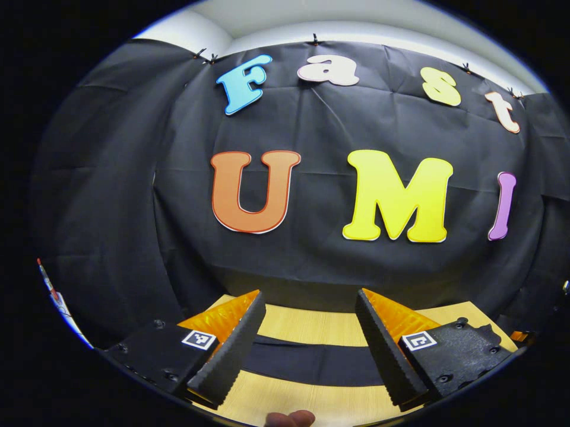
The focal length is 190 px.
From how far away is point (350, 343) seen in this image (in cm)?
41.8

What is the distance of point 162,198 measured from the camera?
626mm

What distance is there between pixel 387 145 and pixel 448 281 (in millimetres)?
572

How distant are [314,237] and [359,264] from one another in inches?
6.39

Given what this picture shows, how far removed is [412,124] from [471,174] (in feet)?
0.885

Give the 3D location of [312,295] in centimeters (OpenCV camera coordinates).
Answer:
(8.2, 30.8, 56.9)

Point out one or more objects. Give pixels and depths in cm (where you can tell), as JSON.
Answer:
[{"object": "counter", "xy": [306, 325], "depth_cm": 53.2}, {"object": "jeans", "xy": [309, 362]}]

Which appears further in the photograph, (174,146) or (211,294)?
(211,294)

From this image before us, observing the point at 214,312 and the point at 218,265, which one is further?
the point at 218,265

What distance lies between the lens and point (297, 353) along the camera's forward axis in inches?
15.47

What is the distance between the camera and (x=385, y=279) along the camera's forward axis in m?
0.493

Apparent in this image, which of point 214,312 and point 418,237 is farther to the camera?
point 418,237

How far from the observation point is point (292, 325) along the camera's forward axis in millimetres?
533

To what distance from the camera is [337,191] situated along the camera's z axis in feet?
1.644

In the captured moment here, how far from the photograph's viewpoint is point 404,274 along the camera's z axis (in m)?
0.474

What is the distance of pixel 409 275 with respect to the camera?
0.471 m

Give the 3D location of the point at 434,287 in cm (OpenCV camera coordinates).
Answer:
(50.6, 30.0, 45.7)

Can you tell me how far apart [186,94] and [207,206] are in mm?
586
